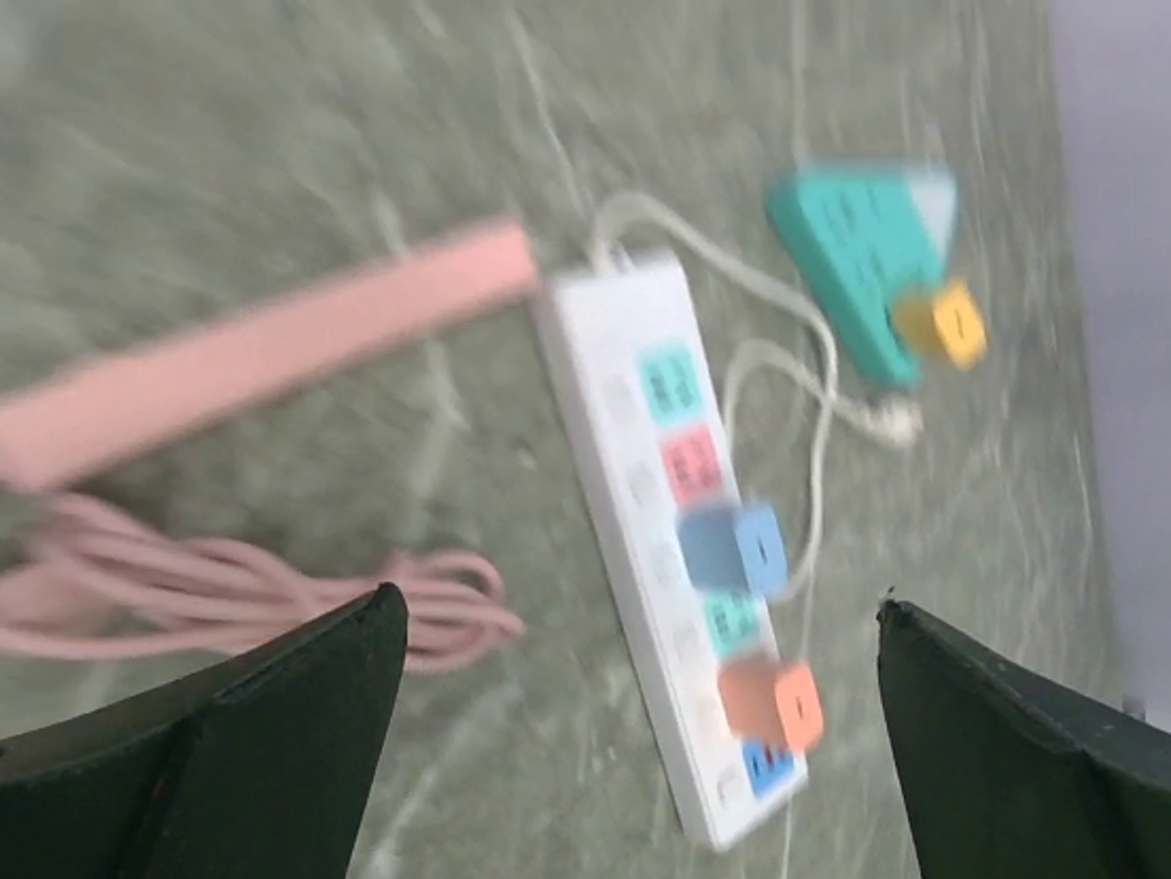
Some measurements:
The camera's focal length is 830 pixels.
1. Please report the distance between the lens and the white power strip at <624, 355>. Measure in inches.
15.4 in.
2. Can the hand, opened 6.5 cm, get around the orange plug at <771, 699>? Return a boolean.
True
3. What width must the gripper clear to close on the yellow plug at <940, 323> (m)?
0.046 m.
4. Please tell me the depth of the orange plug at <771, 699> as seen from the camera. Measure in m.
0.403 m.
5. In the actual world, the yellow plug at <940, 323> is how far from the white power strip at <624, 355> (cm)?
20.0 cm.
